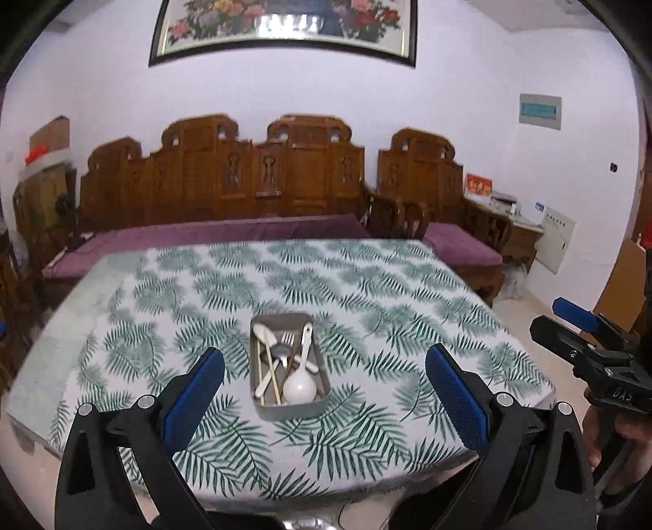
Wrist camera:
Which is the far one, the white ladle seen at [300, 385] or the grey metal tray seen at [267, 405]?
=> It would be the white ladle.
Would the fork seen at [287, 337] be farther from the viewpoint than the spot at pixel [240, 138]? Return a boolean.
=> False
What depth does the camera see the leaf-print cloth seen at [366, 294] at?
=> Roughly 66.5 centimetres from the viewpoint.
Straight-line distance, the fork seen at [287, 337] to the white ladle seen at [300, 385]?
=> ~12.9 centimetres
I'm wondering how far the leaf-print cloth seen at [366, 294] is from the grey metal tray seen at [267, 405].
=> About 42.1 centimetres, straight-line.
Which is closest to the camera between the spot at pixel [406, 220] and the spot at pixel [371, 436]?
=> The spot at pixel [371, 436] is nearer.
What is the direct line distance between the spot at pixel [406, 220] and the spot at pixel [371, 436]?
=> approx 104.4 centimetres
